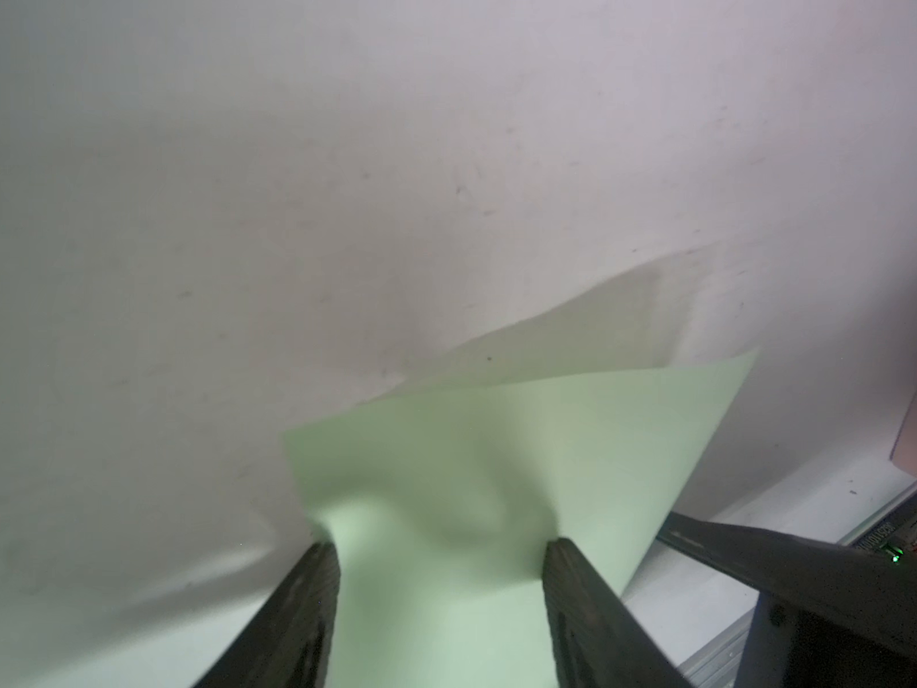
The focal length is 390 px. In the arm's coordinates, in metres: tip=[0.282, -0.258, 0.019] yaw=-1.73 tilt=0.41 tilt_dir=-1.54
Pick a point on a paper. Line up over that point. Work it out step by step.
Paper: at (463, 526)
Where the gripper would land: (428, 520)
Error right in the picture ≈ 0.011 m
Error up in the picture ≈ -0.005 m
Picture right, in the arm's axes = (cos(yaw), sin(yaw)) = (cos(-1.73), sin(-1.73)) = (-0.159, -0.987)
Picture up, in the arm's axes = (-sin(yaw), cos(yaw)) = (0.987, -0.159)
Move = error right × picture right + error up × picture up = 0.011 × (-0.159, -0.987) + (-0.005) × (0.987, -0.159) = (-0.007, -0.010) m
Goal = tip + move = (0.282, -0.258) + (-0.007, -0.010) = (0.275, -0.268) m
Distance to move = √((-0.007)² + (-0.010)²) = 0.012 m
Already lined up (within 0.02 m)? 0.012 < 0.02, so yes
